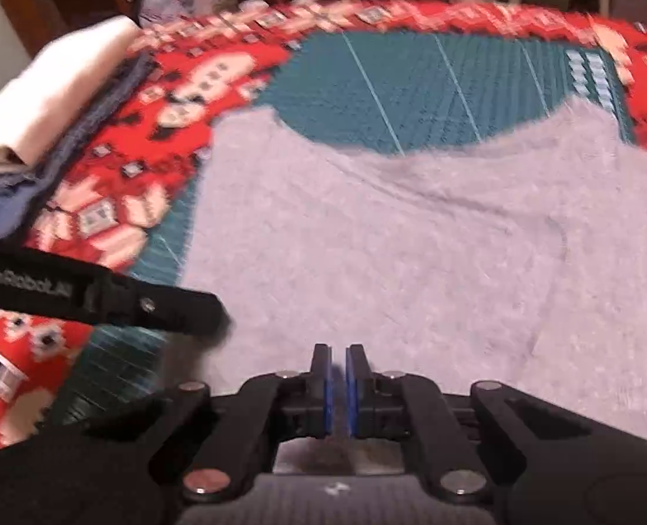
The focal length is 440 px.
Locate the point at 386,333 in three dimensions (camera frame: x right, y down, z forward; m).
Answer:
(0.027, 0.031, 0.187)

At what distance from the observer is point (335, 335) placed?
0.620 feet

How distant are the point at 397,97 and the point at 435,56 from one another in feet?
0.242

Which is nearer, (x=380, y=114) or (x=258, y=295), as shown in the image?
(x=258, y=295)

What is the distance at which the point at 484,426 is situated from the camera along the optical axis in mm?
78

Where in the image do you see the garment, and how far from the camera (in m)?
(470,261), 0.198 m

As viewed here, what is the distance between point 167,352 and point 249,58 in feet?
1.041

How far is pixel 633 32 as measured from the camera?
0.319 m

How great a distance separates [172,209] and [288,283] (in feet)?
0.404

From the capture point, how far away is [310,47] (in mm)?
388

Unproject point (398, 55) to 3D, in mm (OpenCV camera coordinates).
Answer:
(65, -181, 348)

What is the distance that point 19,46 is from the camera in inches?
51.90

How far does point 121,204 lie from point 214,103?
4.97 inches

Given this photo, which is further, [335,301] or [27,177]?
[27,177]

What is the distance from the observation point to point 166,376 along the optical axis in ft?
0.668

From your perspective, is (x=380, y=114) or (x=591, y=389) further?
(x=380, y=114)

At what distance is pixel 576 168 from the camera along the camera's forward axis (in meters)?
0.211

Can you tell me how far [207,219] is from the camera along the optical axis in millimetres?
243
